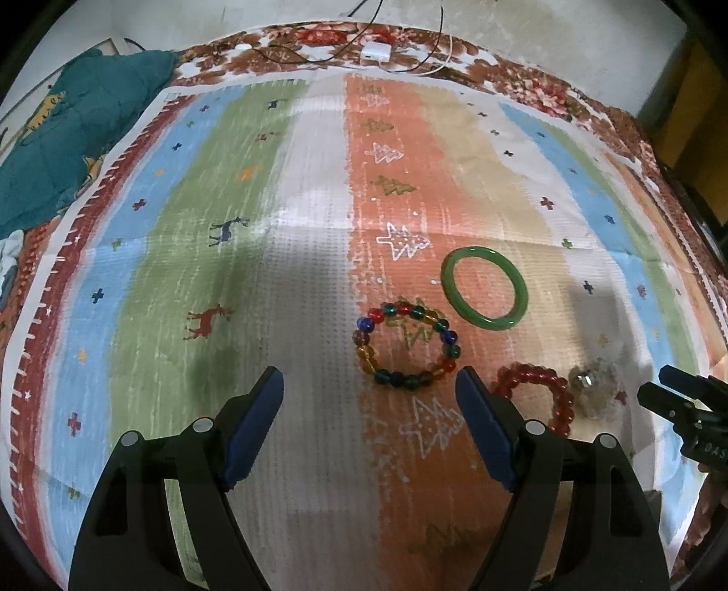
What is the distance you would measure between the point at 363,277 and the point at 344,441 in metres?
0.111

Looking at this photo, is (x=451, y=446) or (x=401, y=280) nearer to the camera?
(x=451, y=446)

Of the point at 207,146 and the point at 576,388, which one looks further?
the point at 207,146

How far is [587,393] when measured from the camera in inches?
6.64

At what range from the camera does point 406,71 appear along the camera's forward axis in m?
0.452

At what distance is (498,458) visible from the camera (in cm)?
6.8

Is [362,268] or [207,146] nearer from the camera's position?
[362,268]

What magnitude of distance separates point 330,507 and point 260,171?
0.932 feet

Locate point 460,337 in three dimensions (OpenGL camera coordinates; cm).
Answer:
(6.3, -2.5, -18.3)

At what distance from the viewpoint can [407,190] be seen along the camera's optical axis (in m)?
0.249

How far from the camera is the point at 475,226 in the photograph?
0.238 metres

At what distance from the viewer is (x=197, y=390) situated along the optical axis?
0.143 meters

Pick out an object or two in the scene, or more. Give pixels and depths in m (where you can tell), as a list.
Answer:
- multicoloured bead bracelet [406, 344]
- green bangle [483, 287]
- striped cloth [319, 255]: 0.201 m
- pale shell bracelet [596, 391]
- teal quilt [68, 137]
- red bead bracelet [537, 400]

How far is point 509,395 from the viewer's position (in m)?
0.163

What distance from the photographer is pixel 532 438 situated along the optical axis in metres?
0.065

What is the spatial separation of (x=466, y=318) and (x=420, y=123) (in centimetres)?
29.2

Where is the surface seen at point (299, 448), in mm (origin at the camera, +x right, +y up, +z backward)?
(-38, -82, -136)
